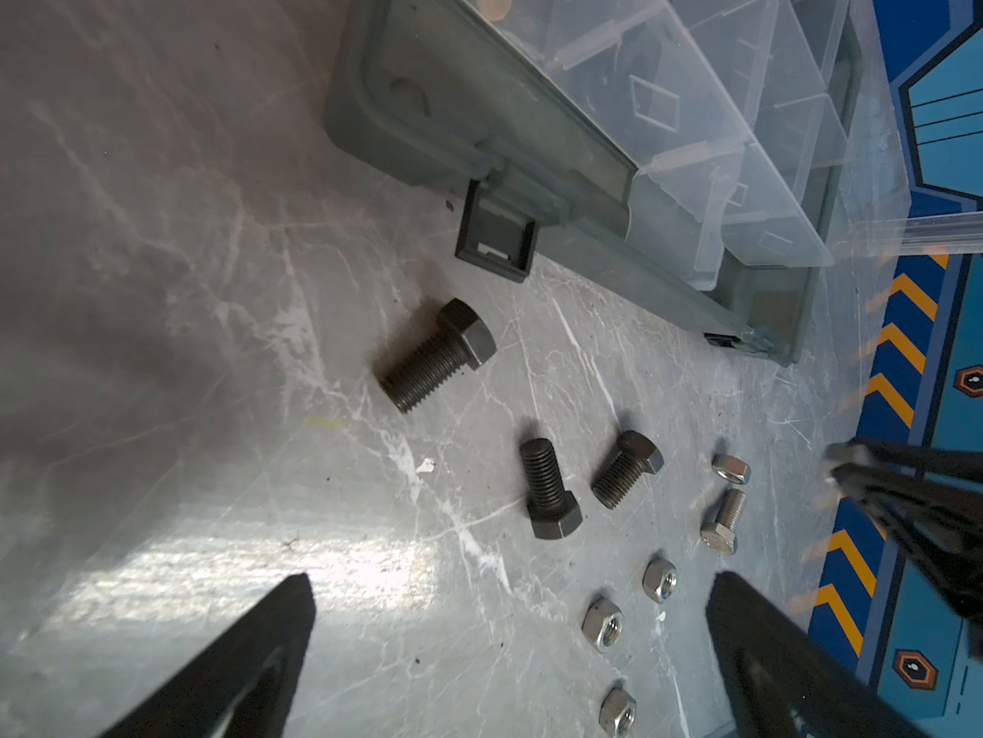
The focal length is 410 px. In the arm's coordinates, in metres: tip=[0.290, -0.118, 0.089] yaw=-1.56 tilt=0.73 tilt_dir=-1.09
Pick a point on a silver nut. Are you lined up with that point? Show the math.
Silver nut: pixel (603, 618)
Where the gripper would land, going straight down: (377, 480)
Offset right in the picture: about 0.126 m
Offset up in the picture: about -0.112 m
Picture right, in the arm's axes = (cos(yaw), sin(yaw)) = (cos(-1.56), sin(-1.56)) = (0.011, -1.000)
Picture up, in the arm's axes = (-sin(yaw), cos(yaw)) = (1.000, 0.011)
Move = offset right * picture right + offset up * picture up = 0.126 * (0.011, -1.000) + (-0.112) * (1.000, 0.011) = (-0.111, -0.127) m
Goal = tip + move = (0.290, -0.118) + (-0.111, -0.127) = (0.179, -0.245) m
Length of the move = sqrt((-0.111)^2 + (-0.127)^2) = 0.169 m
Lined up (within 0.02 m)? 0.169 >= 0.02, so no
